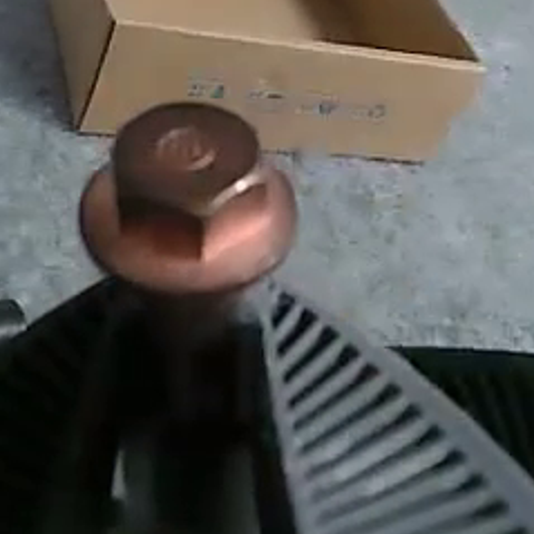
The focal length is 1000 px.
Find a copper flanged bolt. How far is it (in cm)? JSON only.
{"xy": [186, 213], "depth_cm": 9.8}
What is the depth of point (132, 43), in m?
0.355
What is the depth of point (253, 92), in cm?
38.5
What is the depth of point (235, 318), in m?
0.112
